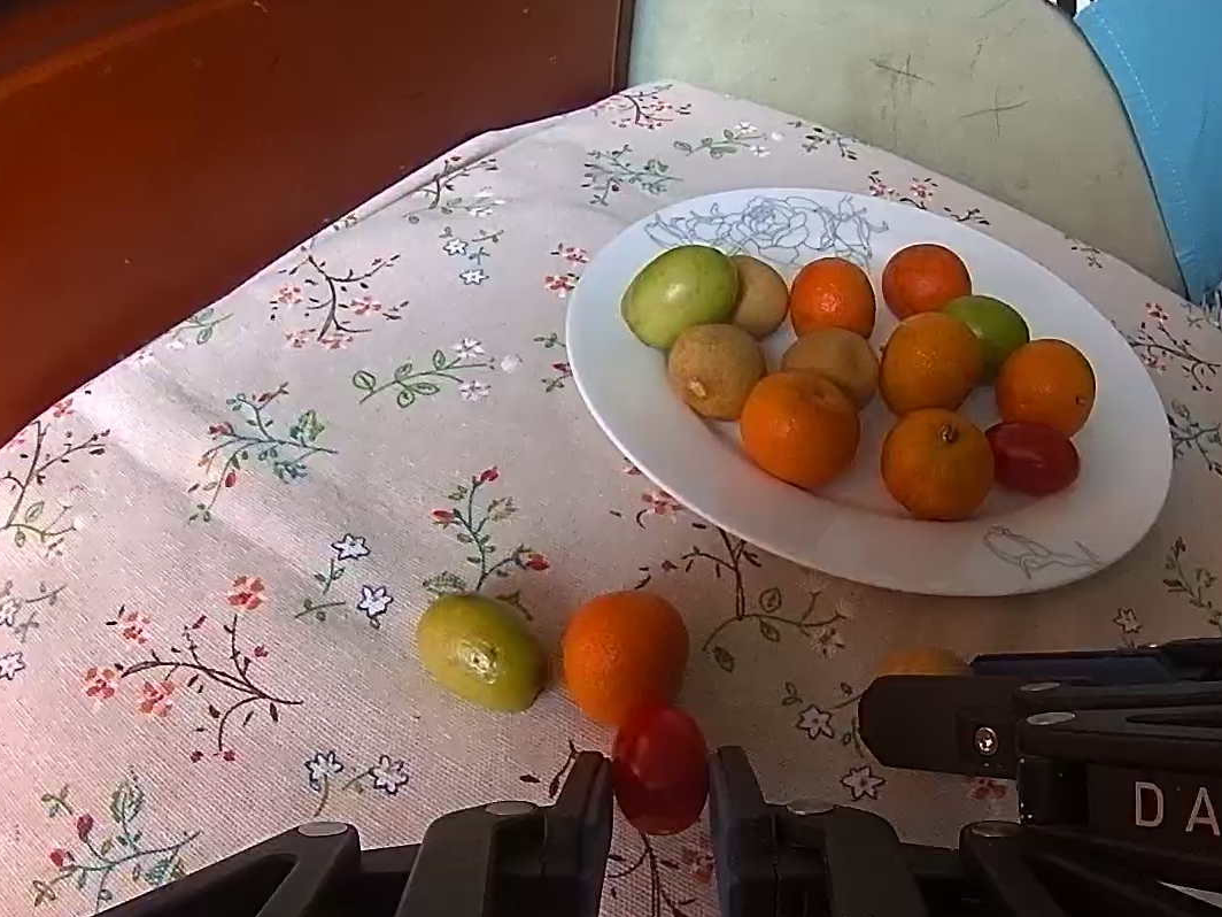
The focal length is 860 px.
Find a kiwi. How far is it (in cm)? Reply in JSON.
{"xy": [714, 363], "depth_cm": 23.3}
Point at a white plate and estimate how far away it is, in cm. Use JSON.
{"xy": [849, 530], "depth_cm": 21.7}
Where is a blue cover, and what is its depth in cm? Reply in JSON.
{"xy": [1199, 37], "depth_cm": 25.3}
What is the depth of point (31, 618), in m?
0.184
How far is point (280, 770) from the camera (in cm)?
17.2
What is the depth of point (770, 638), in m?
0.210
